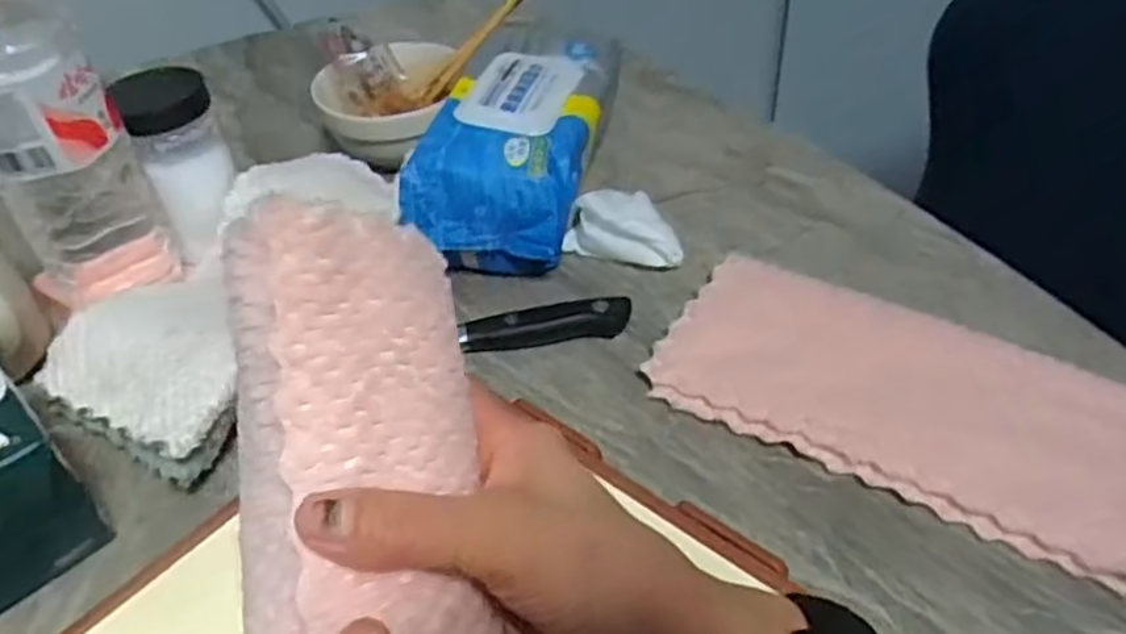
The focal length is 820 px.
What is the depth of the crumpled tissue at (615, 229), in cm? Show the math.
Edge pixels: (565, 235), (684, 257)
Actual size: about 7.8 cm
Apparent size = sqrt((684 - 565)^2 + (257 - 235)^2) = 121 px
Depth = focal length * actual size / apparent size = 820 * 7.8 / 121 = 52.9 cm
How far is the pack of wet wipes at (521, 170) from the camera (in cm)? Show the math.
Edge pixels: (519, 40), (519, 276)
Actual size: about 15.6 cm
Apparent size = 276 - 40 = 236 px
Depth = focal length * actual size / apparent size = 820 * 15.6 / 236 = 54.2 cm
